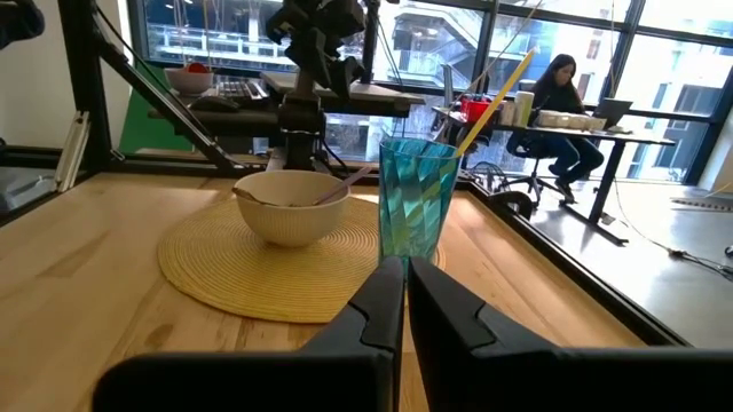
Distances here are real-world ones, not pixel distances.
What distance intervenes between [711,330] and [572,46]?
2.560 metres

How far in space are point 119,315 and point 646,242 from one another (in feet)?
10.709

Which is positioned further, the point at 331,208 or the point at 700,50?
the point at 700,50

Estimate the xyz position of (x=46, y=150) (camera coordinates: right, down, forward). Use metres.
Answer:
(-0.580, -0.102, 0.655)

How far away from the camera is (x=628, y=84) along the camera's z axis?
139.33 inches

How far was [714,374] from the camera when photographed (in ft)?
0.120

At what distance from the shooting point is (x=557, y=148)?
115.24 inches

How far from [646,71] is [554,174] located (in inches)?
59.33

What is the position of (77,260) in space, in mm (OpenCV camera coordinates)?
(-313, 55, 391)

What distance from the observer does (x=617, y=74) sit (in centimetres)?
348.4

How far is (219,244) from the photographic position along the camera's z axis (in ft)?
1.475

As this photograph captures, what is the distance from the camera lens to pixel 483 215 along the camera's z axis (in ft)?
2.132

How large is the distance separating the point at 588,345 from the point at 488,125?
203.3 cm

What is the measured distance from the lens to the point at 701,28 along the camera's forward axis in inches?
133.85

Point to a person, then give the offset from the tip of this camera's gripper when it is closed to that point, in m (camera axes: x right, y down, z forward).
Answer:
(562, 79), offset (1.395, -0.973, 2.649)

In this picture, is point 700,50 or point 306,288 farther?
point 700,50

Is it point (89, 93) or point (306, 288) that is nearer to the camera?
point (306, 288)

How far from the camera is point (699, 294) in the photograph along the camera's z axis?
2.097m
